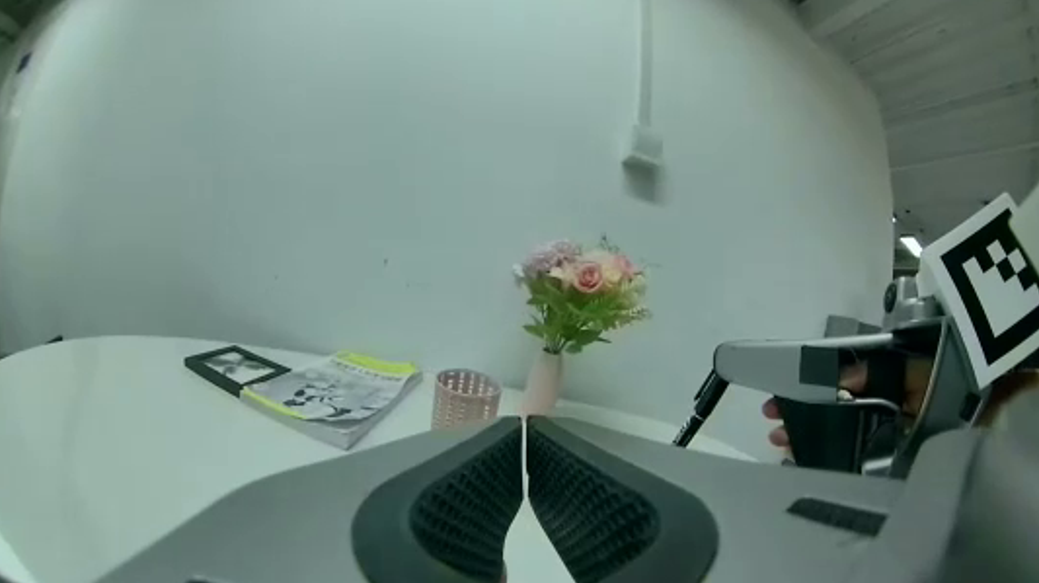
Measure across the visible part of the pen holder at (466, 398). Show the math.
Actual size ≈ 8.3 cm
Edges: (433, 399), (500, 399)
Size in pixels = 500 - 433 = 67 px
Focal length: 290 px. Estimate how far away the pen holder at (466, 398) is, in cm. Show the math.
Distance from the camera = focal length · actual size / size in pixels = 290 · 8.3 / 67 = 35.9 cm
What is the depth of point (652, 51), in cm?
68.7
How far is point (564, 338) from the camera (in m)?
0.47
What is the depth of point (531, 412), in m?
0.48
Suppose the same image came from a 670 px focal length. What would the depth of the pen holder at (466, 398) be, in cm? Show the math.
Distance from the camera = focal length · actual size / size in pixels = 670 · 8.3 / 67 = 83.0 cm
